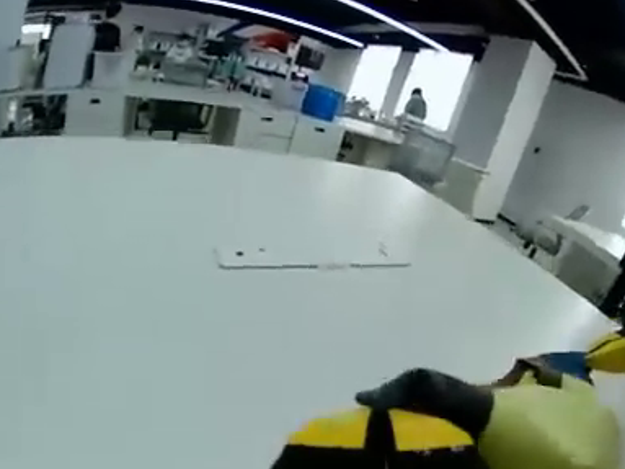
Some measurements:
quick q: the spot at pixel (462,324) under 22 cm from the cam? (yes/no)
No.

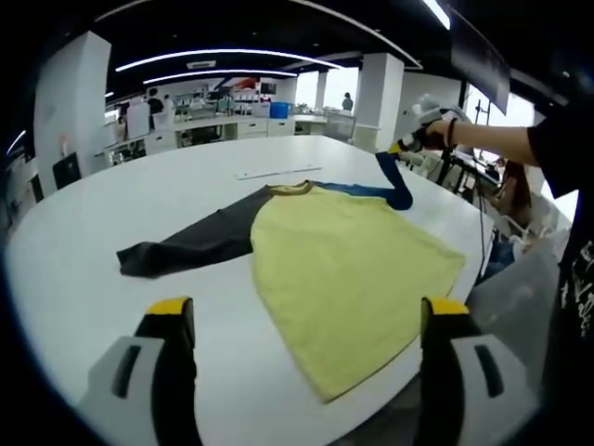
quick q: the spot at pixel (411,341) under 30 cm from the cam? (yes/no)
Yes.

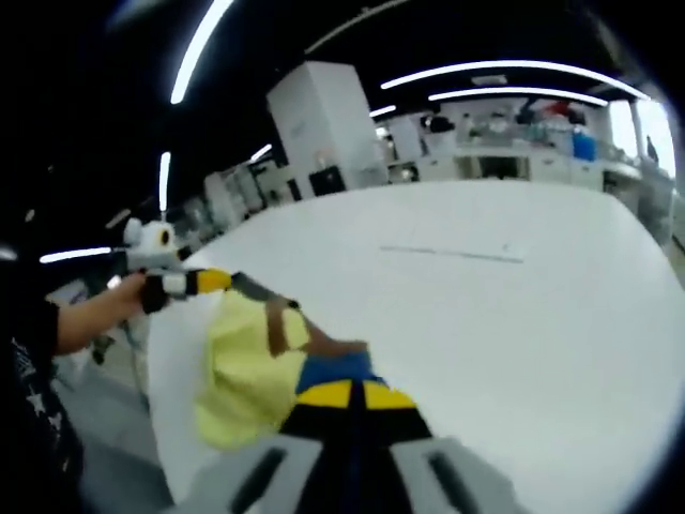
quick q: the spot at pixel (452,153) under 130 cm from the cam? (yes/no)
No.

